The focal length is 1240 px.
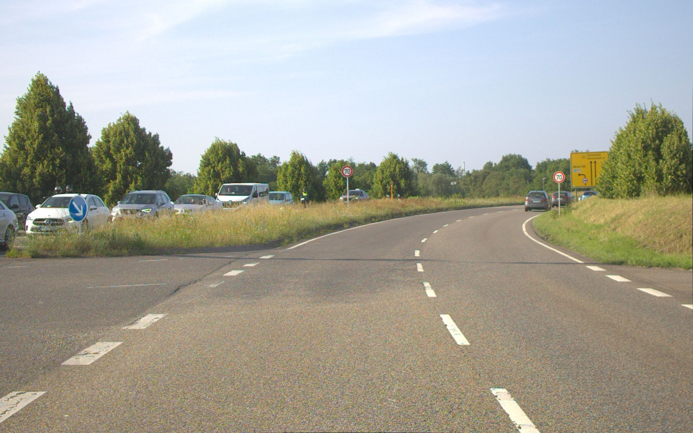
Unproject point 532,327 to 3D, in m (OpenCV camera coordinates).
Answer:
(2.20, 1.34, 14.44)

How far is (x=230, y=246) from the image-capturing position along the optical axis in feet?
101

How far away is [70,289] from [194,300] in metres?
2.54

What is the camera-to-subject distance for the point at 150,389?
378 inches

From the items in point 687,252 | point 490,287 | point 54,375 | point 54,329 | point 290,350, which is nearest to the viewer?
point 54,375

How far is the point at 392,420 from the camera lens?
8.40 meters

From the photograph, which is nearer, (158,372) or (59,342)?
(158,372)

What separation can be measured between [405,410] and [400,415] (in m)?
0.21

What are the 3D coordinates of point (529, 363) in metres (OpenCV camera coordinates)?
(1.68, 1.36, 11.17)

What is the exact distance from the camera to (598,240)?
37477mm

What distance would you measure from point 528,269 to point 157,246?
8897mm

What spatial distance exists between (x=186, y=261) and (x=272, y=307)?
10.1 m

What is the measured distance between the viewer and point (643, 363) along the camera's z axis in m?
11.3

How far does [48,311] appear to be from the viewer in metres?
15.5

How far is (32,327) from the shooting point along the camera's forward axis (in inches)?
544

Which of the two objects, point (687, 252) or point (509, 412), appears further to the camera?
point (687, 252)

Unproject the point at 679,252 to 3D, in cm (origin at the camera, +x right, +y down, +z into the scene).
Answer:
(849, 101, 3131)

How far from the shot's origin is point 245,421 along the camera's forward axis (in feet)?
26.9

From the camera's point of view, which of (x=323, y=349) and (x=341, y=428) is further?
(x=323, y=349)

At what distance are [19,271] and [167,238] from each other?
284 inches

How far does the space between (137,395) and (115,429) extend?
1.24 meters

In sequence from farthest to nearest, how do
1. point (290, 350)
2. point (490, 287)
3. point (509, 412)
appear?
point (490, 287), point (290, 350), point (509, 412)

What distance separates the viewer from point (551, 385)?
9911 mm
